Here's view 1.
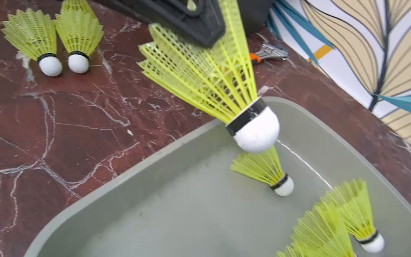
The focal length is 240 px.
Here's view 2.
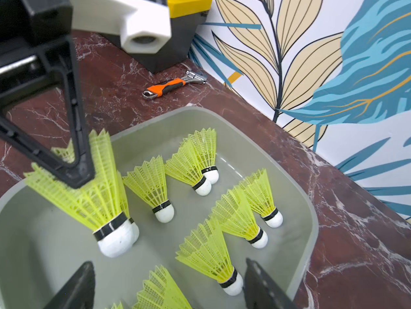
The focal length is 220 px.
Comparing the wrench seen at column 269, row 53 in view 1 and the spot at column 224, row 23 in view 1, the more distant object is the wrench seen at column 269, row 53 in view 1.
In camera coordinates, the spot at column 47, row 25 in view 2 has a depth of 3.5 in.
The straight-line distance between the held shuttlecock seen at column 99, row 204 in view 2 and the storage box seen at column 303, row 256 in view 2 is 9.6 in.
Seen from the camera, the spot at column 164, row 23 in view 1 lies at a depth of 4.4 in.
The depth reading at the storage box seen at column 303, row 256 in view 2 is 11.2 in.
